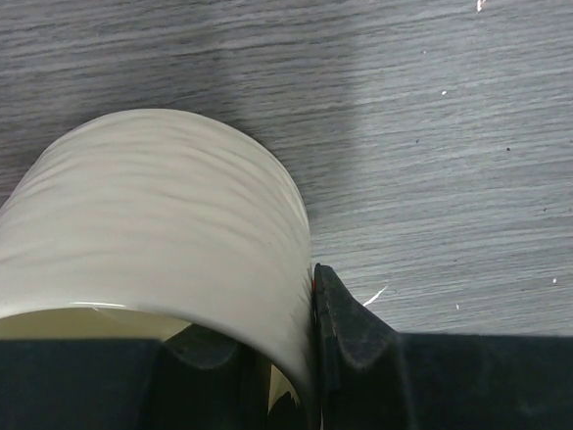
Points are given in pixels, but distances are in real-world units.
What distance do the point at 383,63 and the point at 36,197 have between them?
10.4 centimetres

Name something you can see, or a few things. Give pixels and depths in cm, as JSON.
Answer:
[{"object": "cream mug", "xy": [148, 218], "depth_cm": 8.9}]

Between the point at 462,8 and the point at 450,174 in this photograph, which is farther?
the point at 450,174

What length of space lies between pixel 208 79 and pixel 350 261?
8.9cm

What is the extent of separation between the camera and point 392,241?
170 millimetres

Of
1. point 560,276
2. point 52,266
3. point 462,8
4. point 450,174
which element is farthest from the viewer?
point 560,276

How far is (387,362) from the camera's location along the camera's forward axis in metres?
0.04

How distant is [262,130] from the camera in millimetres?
145

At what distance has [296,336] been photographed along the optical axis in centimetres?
9.2

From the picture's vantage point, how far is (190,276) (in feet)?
0.27

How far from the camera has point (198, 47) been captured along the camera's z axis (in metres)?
0.13

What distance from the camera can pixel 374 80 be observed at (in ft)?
0.45

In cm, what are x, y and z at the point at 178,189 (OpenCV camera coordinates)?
(-2.5, -0.6, 9.9)

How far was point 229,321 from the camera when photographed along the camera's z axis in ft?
0.26

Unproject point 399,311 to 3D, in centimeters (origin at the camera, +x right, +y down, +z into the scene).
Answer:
(5.1, 4.4, 19.0)

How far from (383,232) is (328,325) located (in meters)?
0.09

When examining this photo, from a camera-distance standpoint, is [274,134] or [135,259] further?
[274,134]

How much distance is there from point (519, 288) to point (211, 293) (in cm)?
15.6
